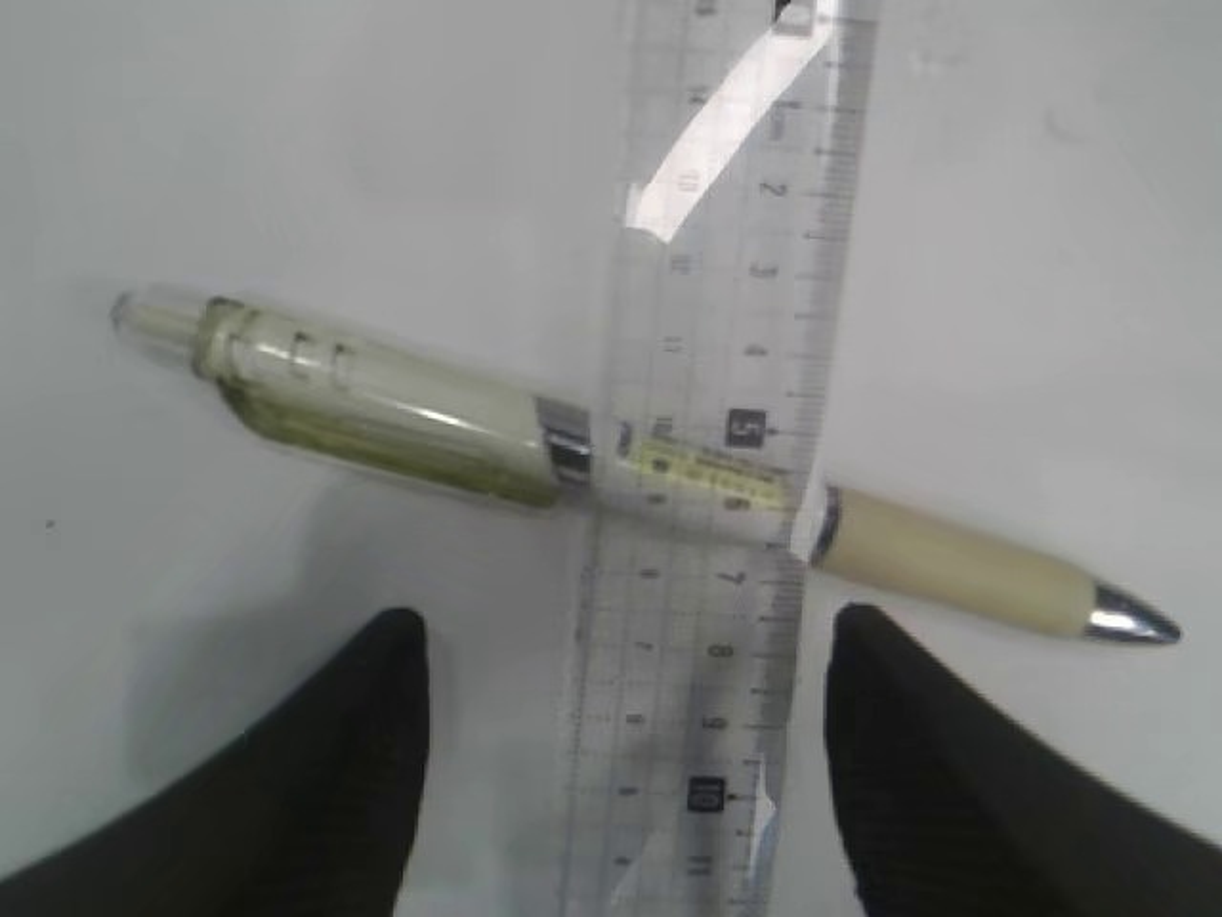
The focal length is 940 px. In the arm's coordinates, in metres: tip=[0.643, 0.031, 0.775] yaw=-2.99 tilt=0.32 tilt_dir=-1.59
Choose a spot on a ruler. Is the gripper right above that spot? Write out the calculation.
Ruler: at (745, 115)
Spot straight below the gripper: (628, 658)
Gap right in the picture: about 0.014 m
Gap up in the picture: about 0.071 m
Picture right, in the arm's axes = (cos(yaw), sin(yaw)) = (cos(-2.99), sin(-2.99)) = (-0.989, -0.151)
Picture up, in the arm's axes = (-sin(yaw), cos(yaw)) = (0.151, -0.989)
Move = gap right * picture right + gap up * picture up = 0.014 * (-0.989, -0.151) + 0.071 * (0.151, -0.989) = (-0.003, -0.072) m
New position = tip + move = (0.643, 0.031) + (-0.003, -0.072) = (0.640, -0.041) m
Length of the move = sqrt((-0.003)^2 + (-0.072)^2) = 0.072 m
Lined up (within 0.02 m)? 0.072 >= 0.02, so no
